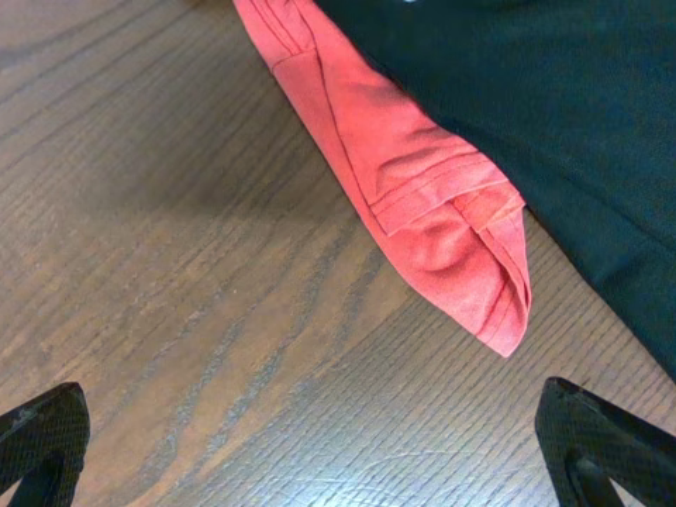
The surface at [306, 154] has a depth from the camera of 243 millimetres.
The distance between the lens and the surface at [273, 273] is 234 millimetres.
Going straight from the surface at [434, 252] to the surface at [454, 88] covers 83 millimetres.
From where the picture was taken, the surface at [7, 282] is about 235 millimetres away.
